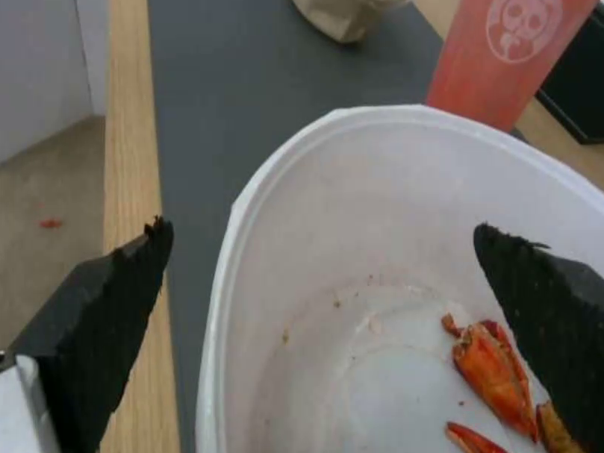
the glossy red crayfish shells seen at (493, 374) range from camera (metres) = 0.208
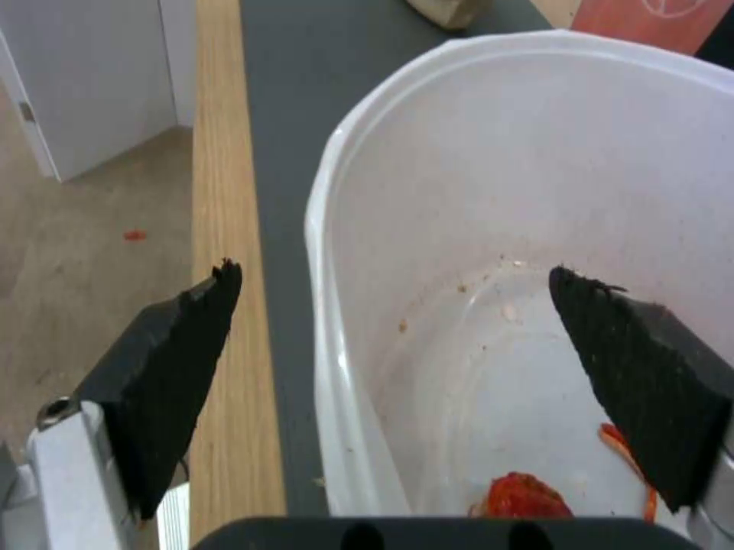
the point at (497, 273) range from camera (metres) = 0.213
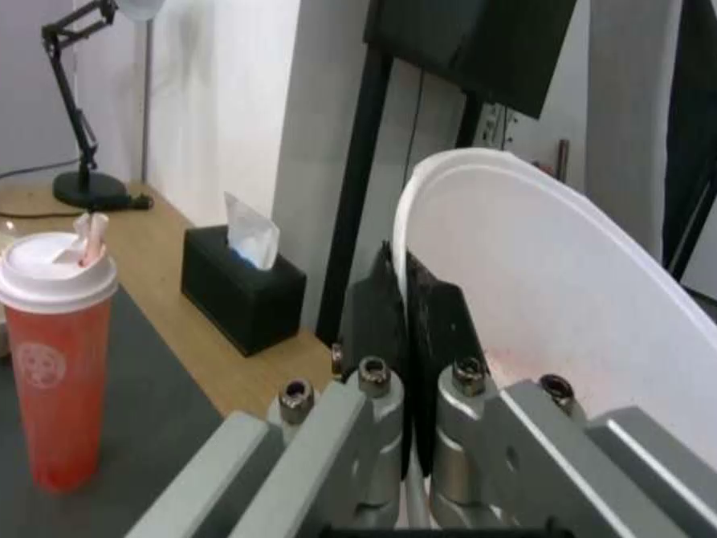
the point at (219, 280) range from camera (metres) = 0.656
